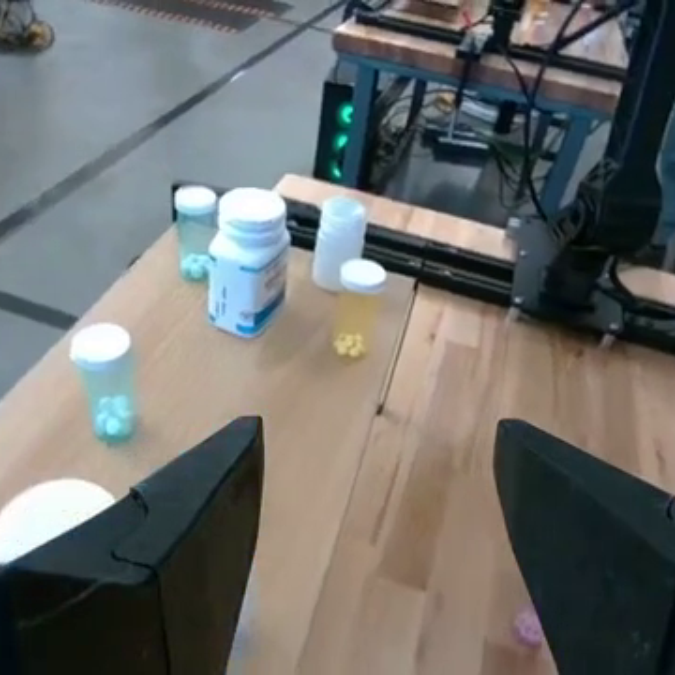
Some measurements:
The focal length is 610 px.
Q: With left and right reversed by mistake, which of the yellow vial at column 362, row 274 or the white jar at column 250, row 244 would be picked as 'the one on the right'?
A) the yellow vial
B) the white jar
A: B
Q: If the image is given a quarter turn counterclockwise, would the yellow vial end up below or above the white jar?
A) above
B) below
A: A
